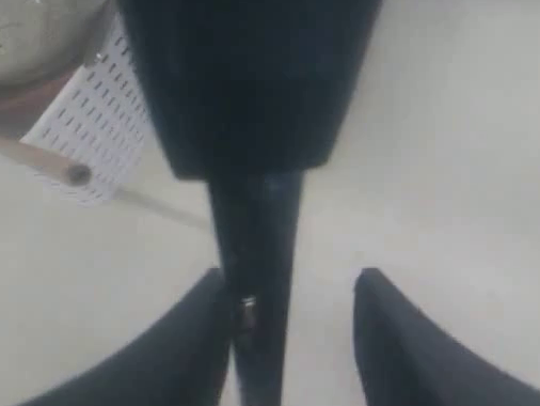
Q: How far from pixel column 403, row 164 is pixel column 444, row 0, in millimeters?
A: ~122 millimeters
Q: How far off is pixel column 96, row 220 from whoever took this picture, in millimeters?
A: ~329 millimeters
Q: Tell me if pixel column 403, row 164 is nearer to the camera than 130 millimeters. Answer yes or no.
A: no
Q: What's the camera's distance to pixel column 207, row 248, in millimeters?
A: ~310 millimeters
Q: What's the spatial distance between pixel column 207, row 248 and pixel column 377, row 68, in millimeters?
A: ~155 millimeters
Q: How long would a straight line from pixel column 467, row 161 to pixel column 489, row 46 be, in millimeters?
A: ~82 millimeters
